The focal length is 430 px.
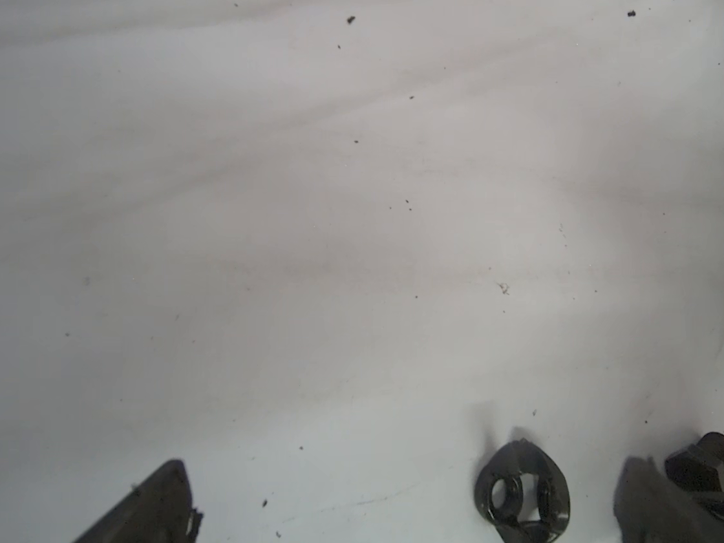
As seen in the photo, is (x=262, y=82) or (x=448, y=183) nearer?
(x=262, y=82)

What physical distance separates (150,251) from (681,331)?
0.267 metres

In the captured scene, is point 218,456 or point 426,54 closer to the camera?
point 218,456

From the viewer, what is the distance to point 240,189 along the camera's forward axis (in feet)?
0.498

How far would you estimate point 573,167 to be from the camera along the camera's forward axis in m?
0.217

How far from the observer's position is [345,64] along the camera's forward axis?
0.173 meters

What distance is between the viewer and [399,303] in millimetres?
169

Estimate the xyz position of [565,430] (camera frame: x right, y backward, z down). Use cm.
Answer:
(9.2, -19.3, 6.7)

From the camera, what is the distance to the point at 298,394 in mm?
151

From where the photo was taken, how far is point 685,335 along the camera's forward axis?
9.28 inches

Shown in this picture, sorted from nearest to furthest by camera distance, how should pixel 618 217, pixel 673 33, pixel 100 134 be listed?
pixel 100 134, pixel 618 217, pixel 673 33

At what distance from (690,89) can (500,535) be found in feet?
0.967

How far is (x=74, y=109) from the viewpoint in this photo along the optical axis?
137 mm

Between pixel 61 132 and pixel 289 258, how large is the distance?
74 millimetres

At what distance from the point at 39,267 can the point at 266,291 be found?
0.061 meters

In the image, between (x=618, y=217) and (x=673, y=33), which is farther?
(x=673, y=33)

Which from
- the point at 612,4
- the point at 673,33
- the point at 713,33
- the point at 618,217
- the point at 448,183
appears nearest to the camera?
the point at 448,183

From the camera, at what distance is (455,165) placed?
0.188m

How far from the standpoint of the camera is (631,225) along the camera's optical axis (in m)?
0.229

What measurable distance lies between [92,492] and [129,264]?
5.8cm

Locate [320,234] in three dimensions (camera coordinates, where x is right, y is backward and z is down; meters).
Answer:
(-0.014, -0.160, -0.013)

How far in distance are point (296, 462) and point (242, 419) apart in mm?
22

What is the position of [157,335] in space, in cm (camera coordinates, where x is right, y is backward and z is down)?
(-6.0, -13.8, 1.7)
